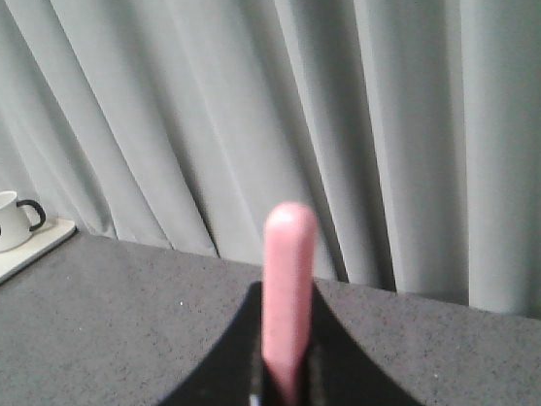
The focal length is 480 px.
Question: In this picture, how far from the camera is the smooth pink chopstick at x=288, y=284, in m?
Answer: Looks like 0.078 m.

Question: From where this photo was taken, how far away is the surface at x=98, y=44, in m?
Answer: Roughly 0.589 m.

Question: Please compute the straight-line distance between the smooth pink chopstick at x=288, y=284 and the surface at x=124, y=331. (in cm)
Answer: I get 60.8 cm.

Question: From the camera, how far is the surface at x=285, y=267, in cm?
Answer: 7.7 cm or so.

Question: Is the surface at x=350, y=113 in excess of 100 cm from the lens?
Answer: no

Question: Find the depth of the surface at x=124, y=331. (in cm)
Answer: It's 63.4 cm away.

